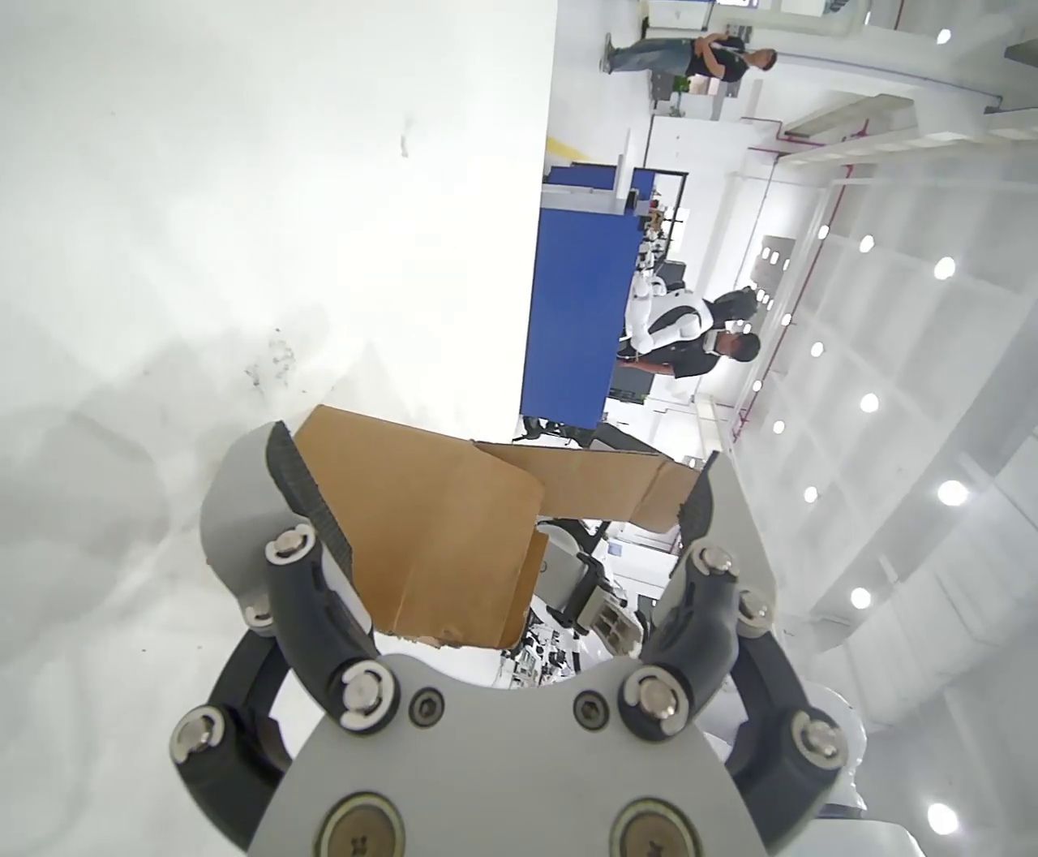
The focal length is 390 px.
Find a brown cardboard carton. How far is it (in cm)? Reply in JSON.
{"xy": [438, 516], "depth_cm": 16.1}
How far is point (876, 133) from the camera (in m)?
4.460
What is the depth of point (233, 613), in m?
0.159
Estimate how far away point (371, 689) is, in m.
0.056
